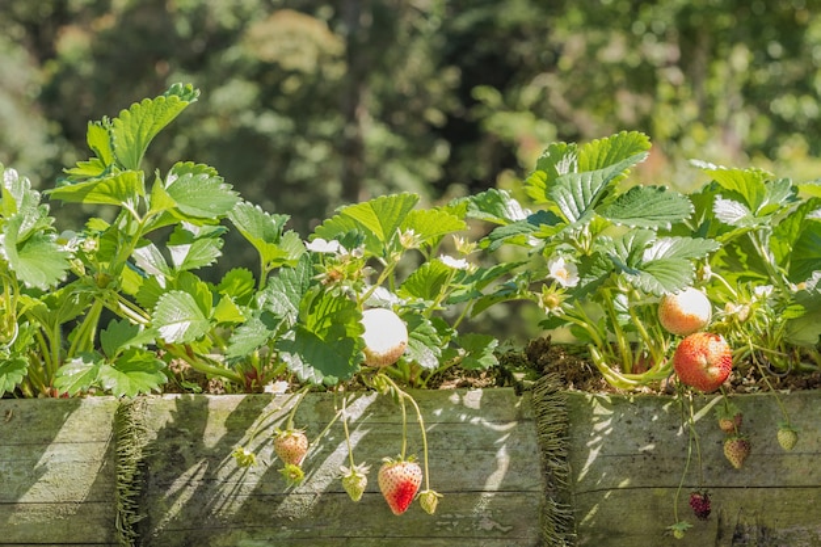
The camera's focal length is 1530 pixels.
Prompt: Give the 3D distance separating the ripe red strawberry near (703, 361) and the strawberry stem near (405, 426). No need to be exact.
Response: 19 cm.

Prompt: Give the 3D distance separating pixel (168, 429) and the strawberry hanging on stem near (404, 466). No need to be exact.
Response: 15 cm.

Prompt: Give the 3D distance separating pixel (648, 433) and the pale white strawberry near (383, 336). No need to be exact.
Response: 18 cm.

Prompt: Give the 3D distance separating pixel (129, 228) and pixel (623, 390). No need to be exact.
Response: 34 cm.

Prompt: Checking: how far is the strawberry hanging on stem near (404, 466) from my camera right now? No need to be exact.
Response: 92 cm.

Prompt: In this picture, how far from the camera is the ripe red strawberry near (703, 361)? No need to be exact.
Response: 93 cm.

